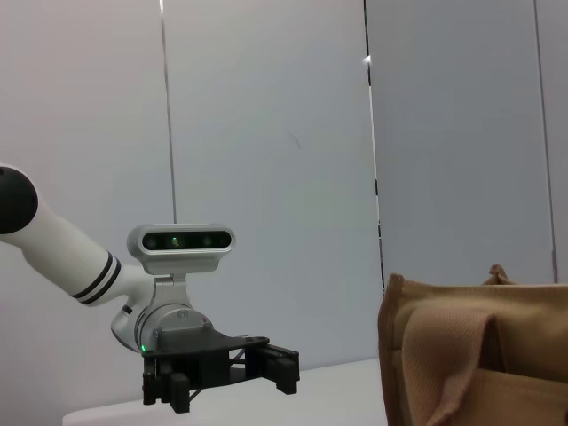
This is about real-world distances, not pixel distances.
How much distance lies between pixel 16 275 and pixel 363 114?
2.189 feet

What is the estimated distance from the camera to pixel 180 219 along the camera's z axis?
904mm

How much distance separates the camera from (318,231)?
101.1 centimetres

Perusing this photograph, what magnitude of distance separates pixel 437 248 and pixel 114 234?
1.767 ft

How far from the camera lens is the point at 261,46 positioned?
966 millimetres

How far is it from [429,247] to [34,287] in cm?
64.1

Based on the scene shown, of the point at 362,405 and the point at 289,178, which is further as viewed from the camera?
the point at 289,178

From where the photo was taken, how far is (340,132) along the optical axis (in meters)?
1.032

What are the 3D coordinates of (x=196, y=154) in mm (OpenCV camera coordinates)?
(-160, -101, 917)

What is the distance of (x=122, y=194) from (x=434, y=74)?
1.797ft

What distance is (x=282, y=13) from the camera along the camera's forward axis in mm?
985

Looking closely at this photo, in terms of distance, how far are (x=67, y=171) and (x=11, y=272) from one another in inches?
6.63

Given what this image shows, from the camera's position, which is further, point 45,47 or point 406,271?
point 406,271

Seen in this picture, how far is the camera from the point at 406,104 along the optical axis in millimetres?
968

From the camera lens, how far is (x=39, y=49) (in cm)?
82.2

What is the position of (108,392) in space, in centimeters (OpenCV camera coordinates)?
(-28.3, 27.9, 84.6)

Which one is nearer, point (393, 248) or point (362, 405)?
point (362, 405)

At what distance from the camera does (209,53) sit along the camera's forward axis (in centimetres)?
92.8

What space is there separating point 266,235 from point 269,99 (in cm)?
24.6

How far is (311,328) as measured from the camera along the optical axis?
100.3 centimetres

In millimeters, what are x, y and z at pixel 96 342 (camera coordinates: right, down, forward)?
(-301, 198, 840)
